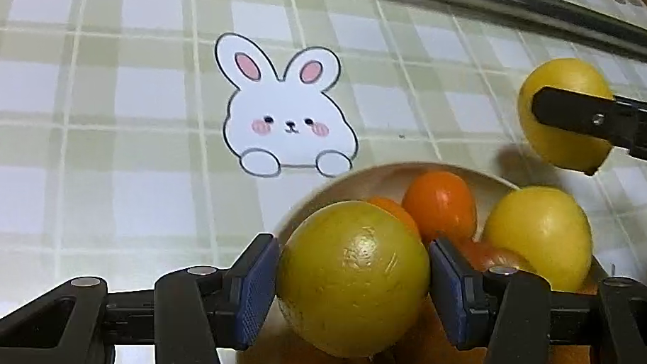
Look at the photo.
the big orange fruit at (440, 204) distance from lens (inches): 9
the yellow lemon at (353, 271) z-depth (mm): 130
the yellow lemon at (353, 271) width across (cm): 4
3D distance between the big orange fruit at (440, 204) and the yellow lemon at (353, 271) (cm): 10
